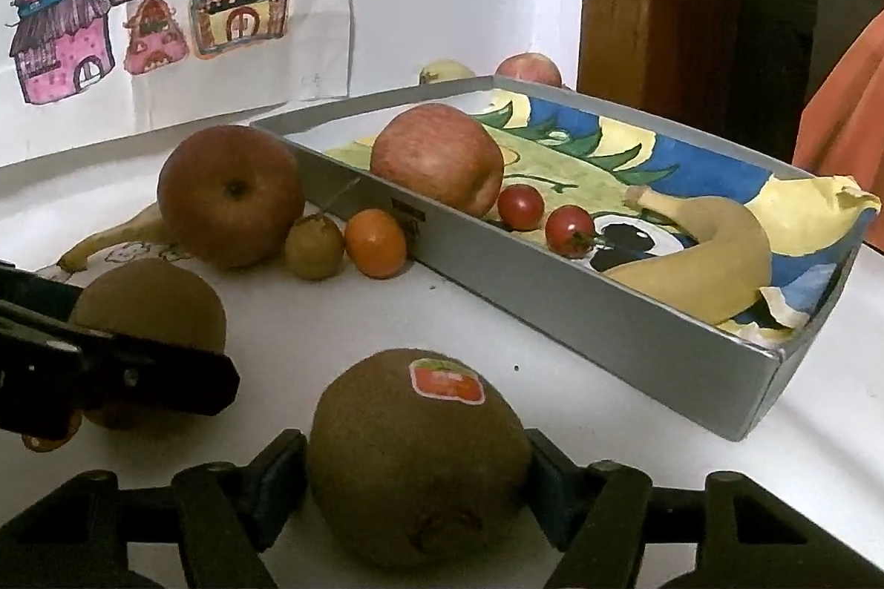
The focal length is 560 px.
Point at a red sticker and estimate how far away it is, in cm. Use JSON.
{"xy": [447, 379], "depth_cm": 12.0}
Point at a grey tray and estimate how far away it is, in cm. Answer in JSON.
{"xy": [591, 311], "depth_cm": 18.7}
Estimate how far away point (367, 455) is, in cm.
10.8
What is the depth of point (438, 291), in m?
0.24
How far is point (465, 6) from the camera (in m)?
0.48
